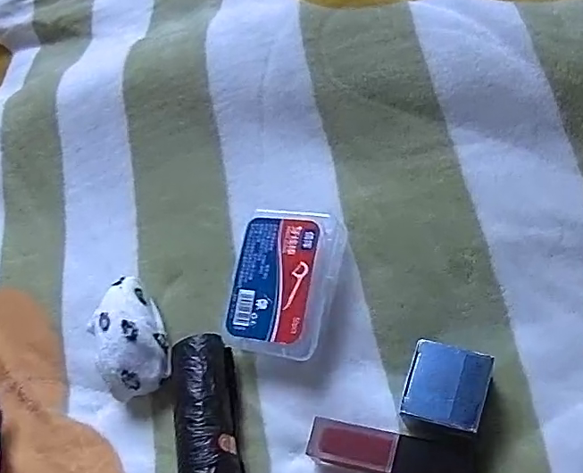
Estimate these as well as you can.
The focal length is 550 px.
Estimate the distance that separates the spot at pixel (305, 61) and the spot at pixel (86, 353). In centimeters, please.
It's about 23.7 centimeters.
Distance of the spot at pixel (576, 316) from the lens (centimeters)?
It's 25.2 centimeters away.
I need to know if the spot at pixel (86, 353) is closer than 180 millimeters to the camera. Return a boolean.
false
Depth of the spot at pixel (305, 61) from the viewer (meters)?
0.347 meters or so.
